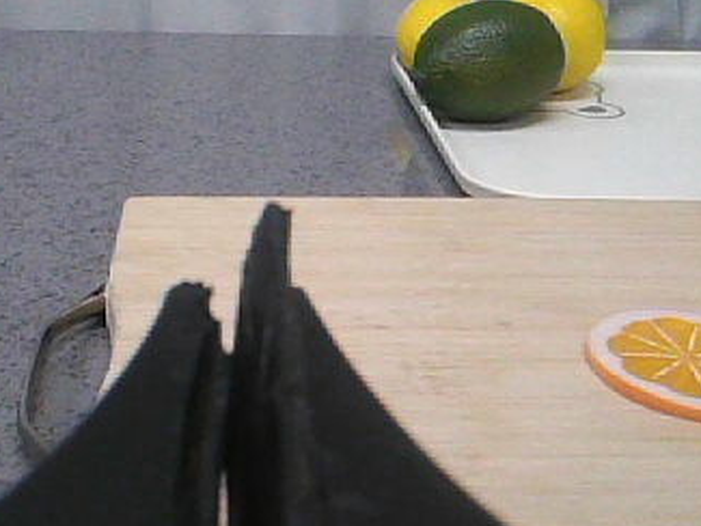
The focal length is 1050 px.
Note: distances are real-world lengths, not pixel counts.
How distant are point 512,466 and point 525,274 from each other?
11.1 cm

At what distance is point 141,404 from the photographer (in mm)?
93

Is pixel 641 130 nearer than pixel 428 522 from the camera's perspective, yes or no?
No

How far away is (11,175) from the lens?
0.475m

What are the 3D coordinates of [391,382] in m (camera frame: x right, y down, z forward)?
(0.011, 0.033, 0.304)

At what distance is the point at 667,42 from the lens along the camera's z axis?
813mm

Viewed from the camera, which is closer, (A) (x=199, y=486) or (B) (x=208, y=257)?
(A) (x=199, y=486)

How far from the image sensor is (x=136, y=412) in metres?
0.091

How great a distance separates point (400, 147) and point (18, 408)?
283 mm

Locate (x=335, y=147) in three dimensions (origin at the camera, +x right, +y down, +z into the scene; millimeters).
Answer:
(-7, -58, 534)

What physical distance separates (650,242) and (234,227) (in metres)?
0.155

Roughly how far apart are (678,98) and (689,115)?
37 millimetres

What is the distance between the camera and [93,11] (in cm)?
73.9

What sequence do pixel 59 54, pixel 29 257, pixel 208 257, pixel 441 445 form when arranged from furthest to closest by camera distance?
pixel 59 54
pixel 29 257
pixel 208 257
pixel 441 445

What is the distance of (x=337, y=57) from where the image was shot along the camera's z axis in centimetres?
71.3

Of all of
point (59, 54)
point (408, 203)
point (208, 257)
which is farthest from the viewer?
point (59, 54)

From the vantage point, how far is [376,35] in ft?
2.559

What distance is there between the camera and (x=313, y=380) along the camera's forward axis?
9.7 centimetres

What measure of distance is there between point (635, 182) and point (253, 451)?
0.426m

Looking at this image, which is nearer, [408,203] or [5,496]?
[5,496]

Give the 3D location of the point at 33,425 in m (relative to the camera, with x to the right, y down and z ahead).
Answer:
(-0.088, 0.045, 0.295)

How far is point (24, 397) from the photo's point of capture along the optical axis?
30.3cm

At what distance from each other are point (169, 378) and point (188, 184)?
385 mm
